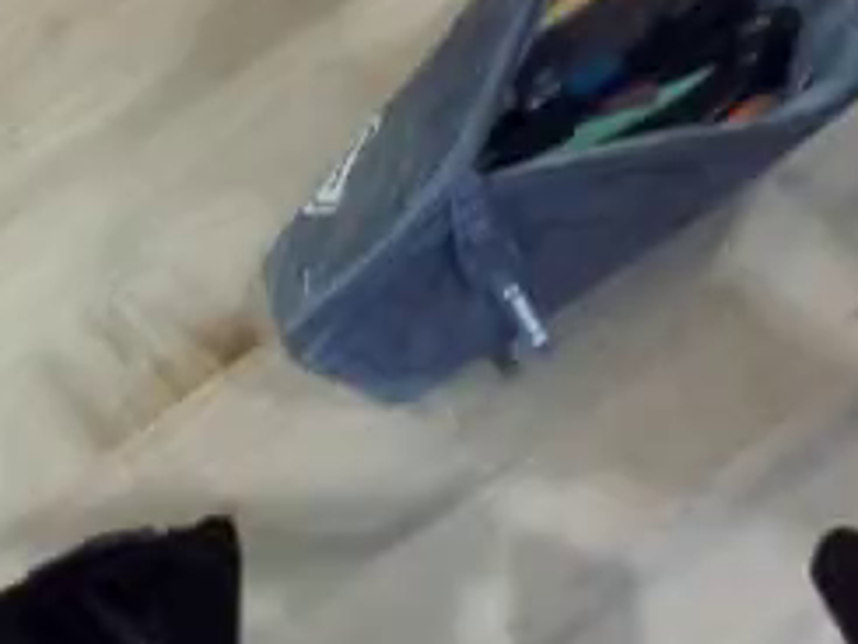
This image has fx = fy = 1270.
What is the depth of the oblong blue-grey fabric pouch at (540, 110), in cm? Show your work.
Real span ≈ 10.3 cm
Endpoints: (461, 14), (653, 246)
Apparent span = sqrt((653 - 461)^2 + (246 - 14)^2) = 301 px
Depth = focal length * real span / apparent span = 1270 * 10.3 / 301 = 43.5 cm
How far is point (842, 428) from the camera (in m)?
0.480
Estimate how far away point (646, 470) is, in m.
0.477
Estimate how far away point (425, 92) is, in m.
0.422
